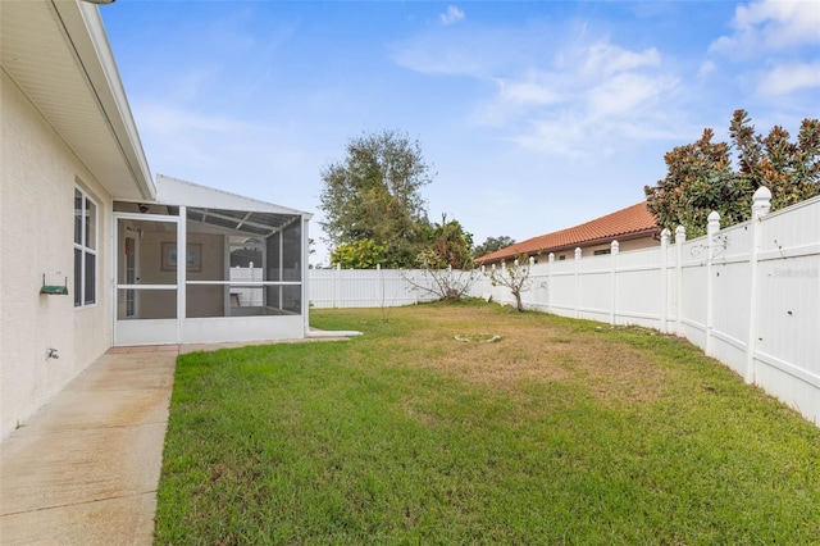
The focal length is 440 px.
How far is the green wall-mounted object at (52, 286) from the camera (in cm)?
444.9
